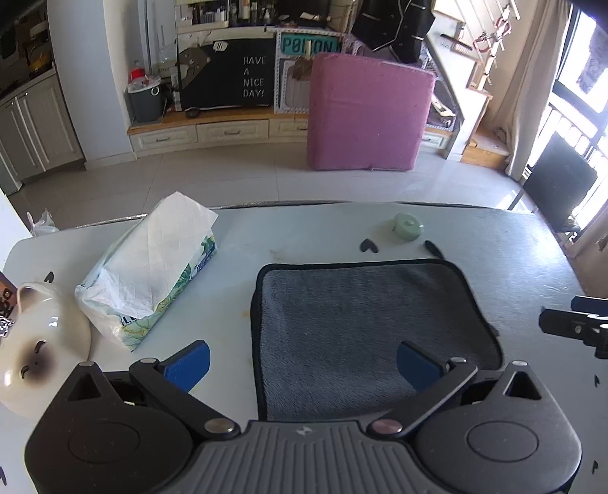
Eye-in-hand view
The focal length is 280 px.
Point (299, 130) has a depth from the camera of one hundred seventy-five centimetres.
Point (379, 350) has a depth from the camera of thirty centimetres.
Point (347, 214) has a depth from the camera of forty-four centimetres.
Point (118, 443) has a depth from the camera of five centimetres.
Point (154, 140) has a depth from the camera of one hundred fifty-nine centimetres.
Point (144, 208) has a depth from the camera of one hundred forty-one centimetres.
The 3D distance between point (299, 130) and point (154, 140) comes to one hundred one centimetres.
